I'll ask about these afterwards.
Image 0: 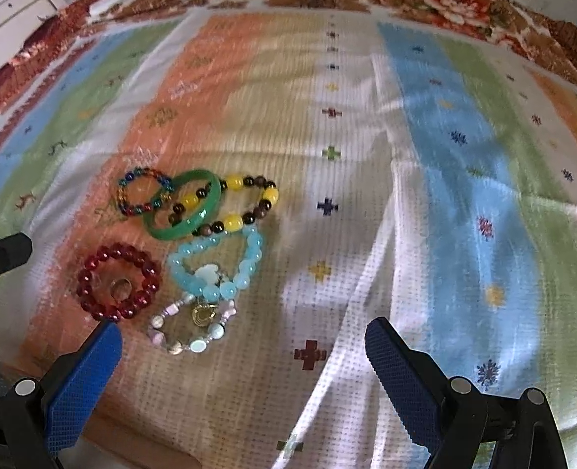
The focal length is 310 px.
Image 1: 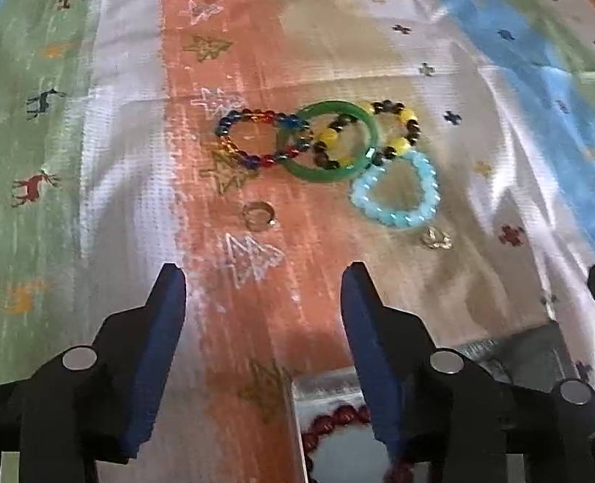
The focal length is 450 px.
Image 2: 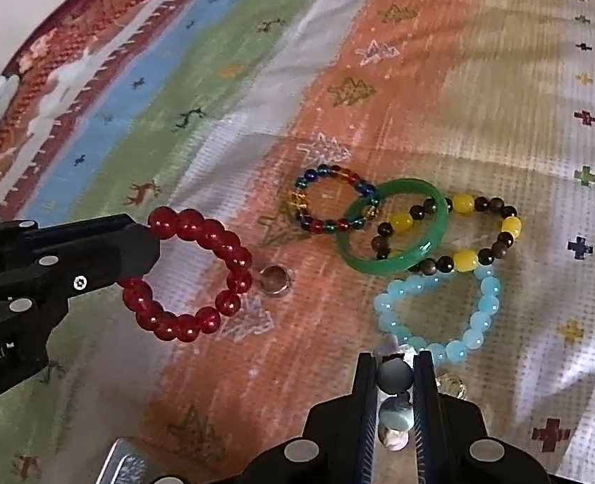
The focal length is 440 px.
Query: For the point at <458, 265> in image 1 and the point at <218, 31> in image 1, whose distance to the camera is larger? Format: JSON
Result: {"value": "point at <218, 31> in image 1"}
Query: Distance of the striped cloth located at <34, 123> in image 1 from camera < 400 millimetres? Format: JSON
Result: {"value": true}
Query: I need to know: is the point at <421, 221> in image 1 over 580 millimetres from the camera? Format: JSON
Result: {"value": false}
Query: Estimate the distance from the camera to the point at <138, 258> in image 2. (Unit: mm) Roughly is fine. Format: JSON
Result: {"value_mm": 152}
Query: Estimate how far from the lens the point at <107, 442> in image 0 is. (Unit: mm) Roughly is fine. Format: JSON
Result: {"value_mm": 100}
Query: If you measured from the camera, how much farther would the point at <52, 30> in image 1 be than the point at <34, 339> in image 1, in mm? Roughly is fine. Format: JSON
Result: {"value_mm": 125}
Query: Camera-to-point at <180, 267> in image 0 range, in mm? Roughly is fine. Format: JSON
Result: {"value_mm": 213}
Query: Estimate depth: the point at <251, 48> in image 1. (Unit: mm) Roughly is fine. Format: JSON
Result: {"value_mm": 367}
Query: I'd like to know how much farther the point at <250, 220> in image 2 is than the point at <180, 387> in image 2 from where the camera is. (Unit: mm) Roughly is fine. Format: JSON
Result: {"value_mm": 53}
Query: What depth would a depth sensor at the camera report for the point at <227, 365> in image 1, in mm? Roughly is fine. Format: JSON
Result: {"value_mm": 240}
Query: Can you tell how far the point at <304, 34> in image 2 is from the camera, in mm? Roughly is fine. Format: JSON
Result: {"value_mm": 417}
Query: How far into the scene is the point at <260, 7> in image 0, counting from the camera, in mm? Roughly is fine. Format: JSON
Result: {"value_mm": 496}
